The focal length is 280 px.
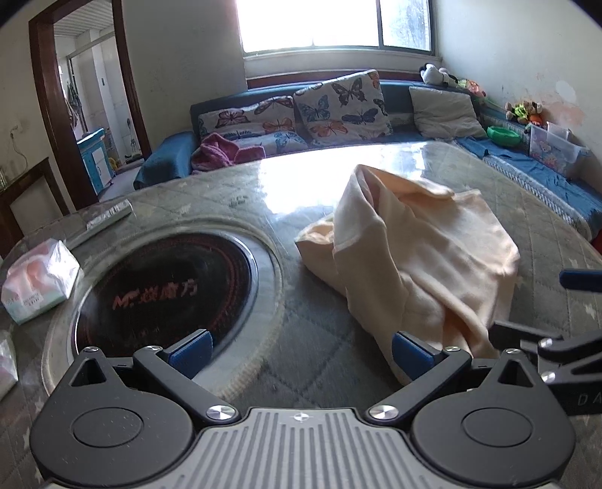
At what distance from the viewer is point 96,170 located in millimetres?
2375

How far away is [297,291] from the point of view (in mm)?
255

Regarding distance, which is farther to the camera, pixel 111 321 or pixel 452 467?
pixel 111 321

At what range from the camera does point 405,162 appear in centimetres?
47.0

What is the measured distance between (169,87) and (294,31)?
4.378 feet

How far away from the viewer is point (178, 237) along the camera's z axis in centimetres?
35.5

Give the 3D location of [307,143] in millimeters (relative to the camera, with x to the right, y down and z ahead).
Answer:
(36, -729, 1581)

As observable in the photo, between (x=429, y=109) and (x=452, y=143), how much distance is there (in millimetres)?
355

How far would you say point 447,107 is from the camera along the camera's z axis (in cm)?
163.0

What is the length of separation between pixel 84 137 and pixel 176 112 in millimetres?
1898

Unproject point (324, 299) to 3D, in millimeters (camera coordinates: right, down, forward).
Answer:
(21, 31, 245)

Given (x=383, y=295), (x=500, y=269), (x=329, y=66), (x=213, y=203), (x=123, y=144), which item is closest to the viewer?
(x=383, y=295)

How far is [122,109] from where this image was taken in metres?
3.038

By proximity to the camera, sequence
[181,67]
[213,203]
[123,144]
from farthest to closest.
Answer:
1. [123,144]
2. [181,67]
3. [213,203]

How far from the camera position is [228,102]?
5.047ft

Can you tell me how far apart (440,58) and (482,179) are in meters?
2.861

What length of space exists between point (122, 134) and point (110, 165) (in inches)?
36.93

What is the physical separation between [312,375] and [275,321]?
61 mm

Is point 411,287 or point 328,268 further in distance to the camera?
point 328,268

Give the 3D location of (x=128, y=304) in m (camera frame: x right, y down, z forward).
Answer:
(-0.190, 0.044, 0.265)

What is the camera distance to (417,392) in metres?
0.067

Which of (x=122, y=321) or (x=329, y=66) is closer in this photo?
(x=122, y=321)

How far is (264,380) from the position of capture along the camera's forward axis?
191mm
